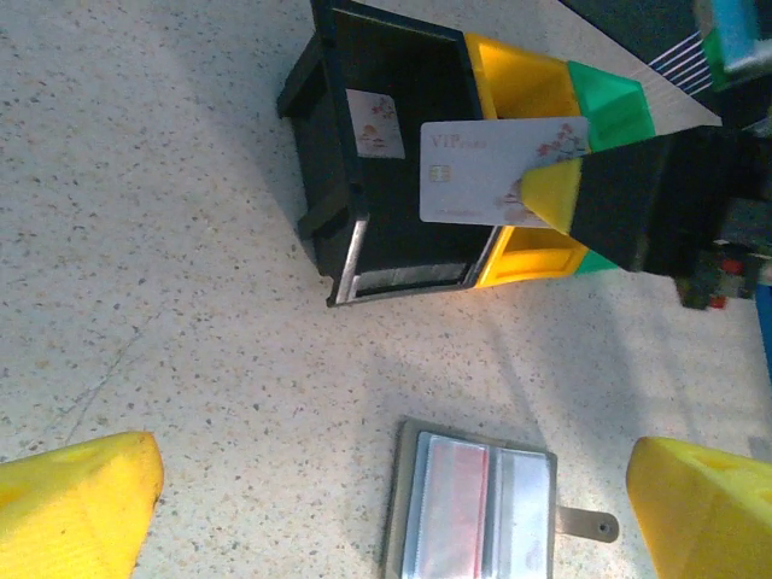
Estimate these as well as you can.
How far must the end effector travel sideways and vertically to aim directly at the holder at (416, 484)?
Translate 0.6 in right and 7.3 in down.
What left/right and up/down correction puts the whitish credit card at (501, 169) dead ahead of the jaws?
Move 2.1 in right and 0.7 in up.
lateral offset of the reddish-pink credit card at (452, 508) from the gripper fingers?
Should be 1.7 in right.
Camera frame question: should the TCP go up or down to point at the reddish-pink credit card at (452, 508)?
It's down.
After going 2.8 in forward, am I still short of the whitish credit card at (501, 169)?
Yes
Would the gripper still be short of the reddish-pink credit card at (452, 508) after advancing 10 in in the direction it points?
No
What advance is still needed to bring the fingertips level with the holder at (416, 484)?
6.0 in ahead.
